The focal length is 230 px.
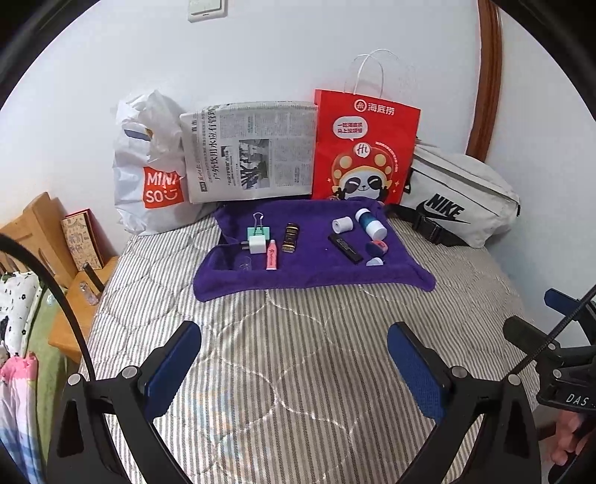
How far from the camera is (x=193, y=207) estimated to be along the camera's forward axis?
444 mm

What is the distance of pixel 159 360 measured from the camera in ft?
0.236

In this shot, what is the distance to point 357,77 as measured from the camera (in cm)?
38.8

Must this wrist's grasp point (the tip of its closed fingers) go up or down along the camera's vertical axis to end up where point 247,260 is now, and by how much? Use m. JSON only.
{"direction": "up", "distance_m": 0.030}

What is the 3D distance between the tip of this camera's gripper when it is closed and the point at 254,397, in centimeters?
17.0

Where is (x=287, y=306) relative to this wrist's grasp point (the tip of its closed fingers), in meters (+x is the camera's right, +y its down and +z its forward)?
(-0.011, 0.038, 0.201)

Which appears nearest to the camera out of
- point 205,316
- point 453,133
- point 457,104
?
point 205,316

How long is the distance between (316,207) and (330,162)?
4.10 inches

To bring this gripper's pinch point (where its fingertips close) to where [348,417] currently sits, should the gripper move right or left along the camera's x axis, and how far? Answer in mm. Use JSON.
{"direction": "right", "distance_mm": 63}

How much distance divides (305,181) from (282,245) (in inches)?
6.40

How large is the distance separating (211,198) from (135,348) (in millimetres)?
283

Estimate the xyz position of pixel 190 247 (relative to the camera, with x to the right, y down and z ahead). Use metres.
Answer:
(-0.207, -0.020, 0.423)

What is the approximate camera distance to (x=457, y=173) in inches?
15.58

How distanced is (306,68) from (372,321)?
1.696ft

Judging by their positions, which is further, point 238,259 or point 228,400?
point 238,259

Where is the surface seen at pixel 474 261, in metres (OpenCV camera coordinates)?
(0.429, 0.008, 0.422)

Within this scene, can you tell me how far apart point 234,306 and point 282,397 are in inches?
6.01

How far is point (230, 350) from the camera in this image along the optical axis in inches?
10.87

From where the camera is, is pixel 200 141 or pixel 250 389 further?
pixel 200 141

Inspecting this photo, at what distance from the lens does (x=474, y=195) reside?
39.2cm

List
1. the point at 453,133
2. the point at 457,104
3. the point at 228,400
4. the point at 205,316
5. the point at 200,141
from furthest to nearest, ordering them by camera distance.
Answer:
the point at 453,133, the point at 457,104, the point at 200,141, the point at 205,316, the point at 228,400

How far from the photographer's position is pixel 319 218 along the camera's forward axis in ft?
1.602

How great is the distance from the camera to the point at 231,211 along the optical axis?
0.452m

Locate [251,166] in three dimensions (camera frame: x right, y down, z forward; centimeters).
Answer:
(-8.7, -18.3, 43.1)

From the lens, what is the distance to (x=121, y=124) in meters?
0.241

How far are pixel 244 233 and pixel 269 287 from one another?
0.478 ft

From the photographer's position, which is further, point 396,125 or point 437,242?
point 437,242
